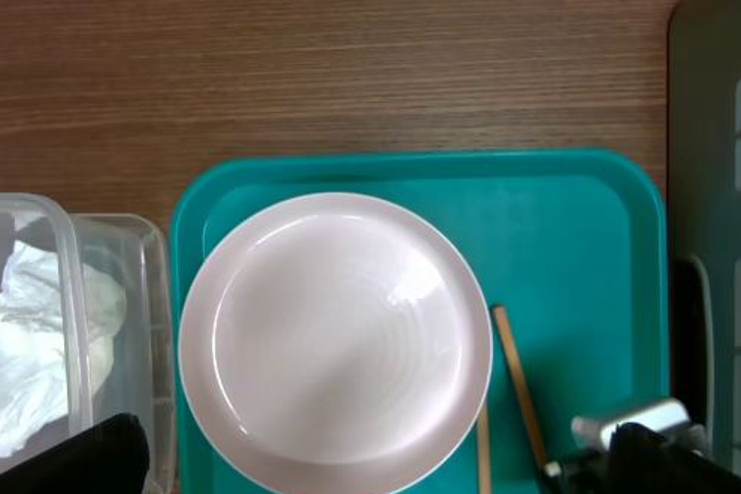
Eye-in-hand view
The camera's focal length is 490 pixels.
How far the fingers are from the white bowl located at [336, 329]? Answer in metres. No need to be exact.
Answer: 0.21 m
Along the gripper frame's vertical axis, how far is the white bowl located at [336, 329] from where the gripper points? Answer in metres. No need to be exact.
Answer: down by 0.10 m
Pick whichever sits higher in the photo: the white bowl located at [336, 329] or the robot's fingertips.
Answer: the white bowl located at [336, 329]
